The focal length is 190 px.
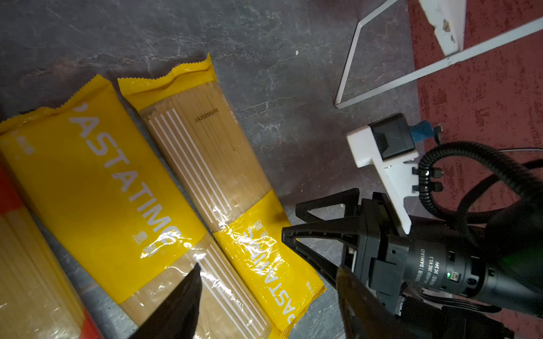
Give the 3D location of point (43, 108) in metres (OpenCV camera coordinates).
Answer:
(-0.160, -0.040, 0.135)

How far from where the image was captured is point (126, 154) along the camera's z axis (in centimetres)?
15.5

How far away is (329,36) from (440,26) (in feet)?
0.623

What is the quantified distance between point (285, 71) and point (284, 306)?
0.968ft

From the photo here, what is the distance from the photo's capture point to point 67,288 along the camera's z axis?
13.7cm

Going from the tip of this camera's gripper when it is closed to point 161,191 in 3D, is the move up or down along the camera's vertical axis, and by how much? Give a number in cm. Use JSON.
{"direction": "up", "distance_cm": 3.2}

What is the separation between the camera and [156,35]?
197mm

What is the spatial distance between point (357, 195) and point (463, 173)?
0.527m

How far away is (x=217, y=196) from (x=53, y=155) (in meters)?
0.122

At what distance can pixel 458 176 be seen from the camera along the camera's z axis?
53.5 cm

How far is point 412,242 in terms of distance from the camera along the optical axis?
15.9cm

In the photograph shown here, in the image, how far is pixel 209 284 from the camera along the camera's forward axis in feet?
0.598

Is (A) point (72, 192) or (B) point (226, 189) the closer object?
(A) point (72, 192)

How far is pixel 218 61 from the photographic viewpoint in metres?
0.230

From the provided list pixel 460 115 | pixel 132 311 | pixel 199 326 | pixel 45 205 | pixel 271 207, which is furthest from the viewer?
pixel 460 115

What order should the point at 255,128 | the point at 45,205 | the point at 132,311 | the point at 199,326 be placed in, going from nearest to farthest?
the point at 45,205
the point at 132,311
the point at 199,326
the point at 255,128

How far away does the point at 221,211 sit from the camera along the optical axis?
199 millimetres

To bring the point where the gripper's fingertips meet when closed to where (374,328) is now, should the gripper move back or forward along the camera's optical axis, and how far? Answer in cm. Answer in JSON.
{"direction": "back", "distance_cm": 3.2}

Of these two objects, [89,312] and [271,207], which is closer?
[89,312]

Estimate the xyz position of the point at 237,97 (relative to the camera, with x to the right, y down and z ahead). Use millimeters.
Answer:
(-40, -84, 240)

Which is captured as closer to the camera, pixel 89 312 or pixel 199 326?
pixel 89 312

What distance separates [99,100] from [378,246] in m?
0.242

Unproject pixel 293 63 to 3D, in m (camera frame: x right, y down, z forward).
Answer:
(0.038, -0.151, 0.295)

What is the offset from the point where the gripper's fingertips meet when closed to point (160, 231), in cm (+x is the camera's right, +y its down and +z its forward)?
(-9.2, 0.0, 6.9)

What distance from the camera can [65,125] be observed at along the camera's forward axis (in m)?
0.138

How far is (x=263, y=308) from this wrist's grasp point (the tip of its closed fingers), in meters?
0.161

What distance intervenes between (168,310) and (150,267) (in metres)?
0.116
